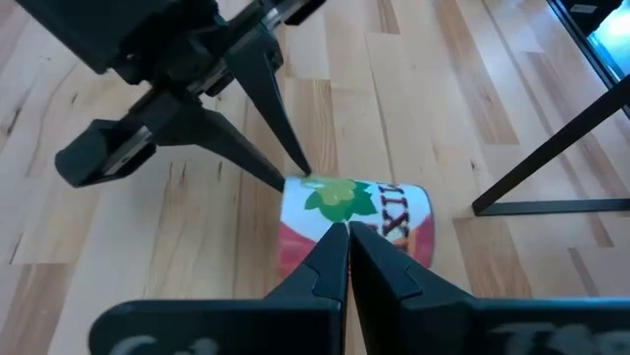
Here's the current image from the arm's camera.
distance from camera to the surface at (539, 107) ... 0.326 meters
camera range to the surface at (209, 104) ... 0.280 meters
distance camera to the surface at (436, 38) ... 0.366 meters
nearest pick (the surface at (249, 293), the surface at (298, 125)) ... The surface at (249, 293)
